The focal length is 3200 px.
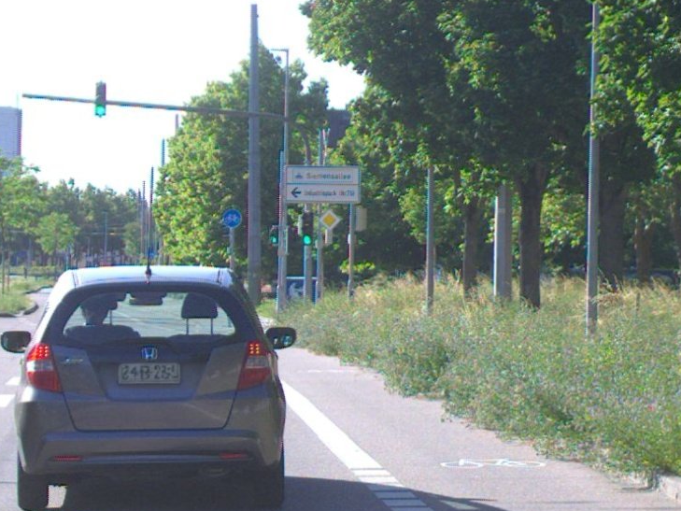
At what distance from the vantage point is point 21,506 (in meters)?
19.9

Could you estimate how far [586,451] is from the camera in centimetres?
2423

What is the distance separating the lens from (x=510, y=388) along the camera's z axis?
27.8 metres

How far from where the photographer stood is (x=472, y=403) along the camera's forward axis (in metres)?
29.9

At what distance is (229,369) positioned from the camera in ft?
61.9

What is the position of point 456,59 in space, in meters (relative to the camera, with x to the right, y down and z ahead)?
(2.14, -3.61, 59.45)

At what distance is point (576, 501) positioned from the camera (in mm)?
20345

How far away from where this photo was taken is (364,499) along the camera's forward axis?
68.1 feet

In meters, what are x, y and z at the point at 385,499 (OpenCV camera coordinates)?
(0.29, 1.57, 20.68)

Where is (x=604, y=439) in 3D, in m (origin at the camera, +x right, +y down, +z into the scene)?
(2.00, 1.38, 24.15)

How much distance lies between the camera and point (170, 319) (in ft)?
61.7

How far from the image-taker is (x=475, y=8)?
193 ft
